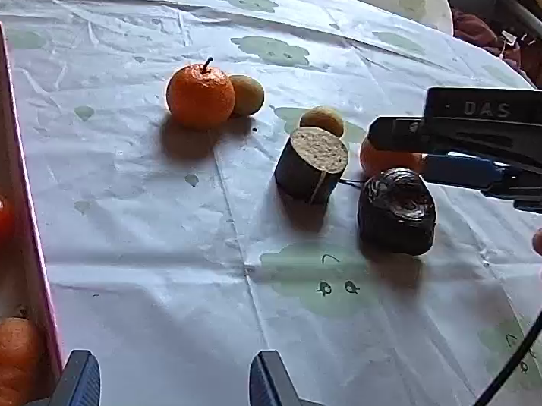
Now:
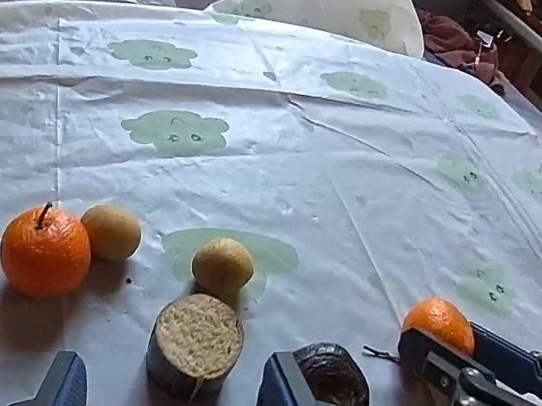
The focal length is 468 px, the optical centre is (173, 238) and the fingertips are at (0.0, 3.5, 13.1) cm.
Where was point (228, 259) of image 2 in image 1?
[329, 116]
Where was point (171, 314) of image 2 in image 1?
[298, 134]
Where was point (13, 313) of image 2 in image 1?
[172, 137]
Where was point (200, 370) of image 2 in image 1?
[323, 167]
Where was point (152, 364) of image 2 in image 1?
[280, 177]
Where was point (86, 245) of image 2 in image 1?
[233, 93]
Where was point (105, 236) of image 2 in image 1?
[242, 93]
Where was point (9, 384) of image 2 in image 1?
[177, 178]
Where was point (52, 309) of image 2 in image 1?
[203, 137]
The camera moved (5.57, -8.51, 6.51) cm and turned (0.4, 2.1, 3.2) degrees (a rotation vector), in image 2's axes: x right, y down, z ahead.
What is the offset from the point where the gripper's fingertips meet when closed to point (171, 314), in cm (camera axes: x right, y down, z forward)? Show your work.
Match in image 1: (298, 134)
Lens distortion: small
Without the rotation = (298, 134) rotated by (-0.4, -2.1, -3.2) degrees = (274, 132)
Parallax in y = 132 - 314 = -182 px
Pixels from centre = 132 - 238 = -106 px
Depth = (focal length · move down - pixels from centre · move ahead) / parallax = (468 · (-8.51) - (-106) · 6.51) / (-182) = (-3982.68 - (-690.06)) / (-182) = -3292.62 / (-182) = 18.1 cm
Right of the camera = (x - centre x) · depth / focal length = (171 - 173) · 18.1 / 468 = -0.1 cm
Down from the camera = (y - centre y) · depth / focal length = (314 - 238) · 18.1 / 468 = 2.9 cm
From the fingertips = (right, down, depth) - fingertips = (-0.1, 2.9, 18.1) - (0.0, 3.5, 13.1) = (-0.1, -0.6, 5.0) cm
Between the fingers? no
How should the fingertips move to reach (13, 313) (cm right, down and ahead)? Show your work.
Match in image 1: (172, 137)
Lens distortion: small
Without the rotation = (172, 137) rotated by (-0.4, -2.1, -3.2) degrees = (149, 141)
Parallax in y = 141 - 313 = -172 px
Pixels from centre = 141 - 238 = -97 px
Depth = (focal length · move down - pixels from centre · move ahead) / parallax = (468 · (-8.51) - (-97) · 6.51) / (-172) = (-3982.68 - (-631.47)) / (-172) = -3351.21 / (-172) = 19.5 cm
Right of the camera ≈ -7.0 cm
Down from the camera ≈ 3.3 cm
From the fingertips = (right, down, depth) - fingertips = (-7.0, 3.3, 19.5) - (0.0, 3.5, 13.1) = (-7.0, -0.2, 6.4) cm
Between the fingers? no
